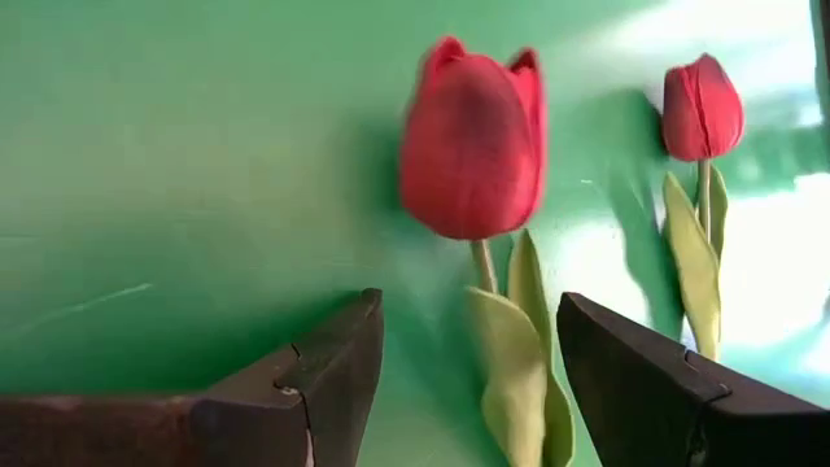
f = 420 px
The breadth of the red tulip at (x=474, y=156) is about 3 centimetres.
The red tulip at (x=474, y=156) is at a depth of 9 centimetres.
